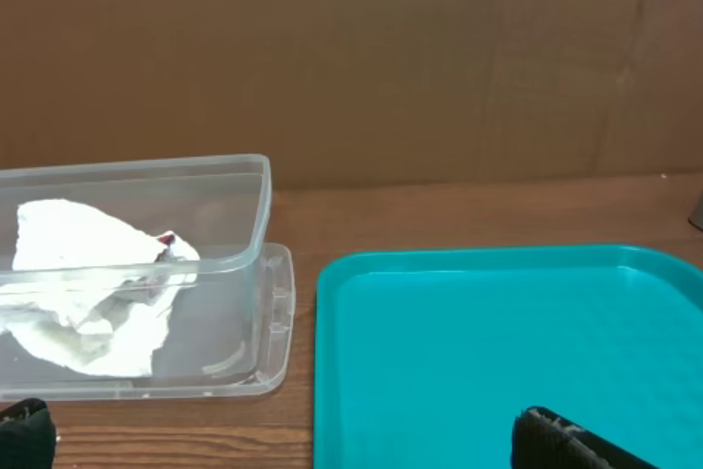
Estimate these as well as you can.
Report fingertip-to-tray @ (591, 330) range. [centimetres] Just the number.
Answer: 33.8
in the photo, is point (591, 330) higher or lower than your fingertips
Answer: higher
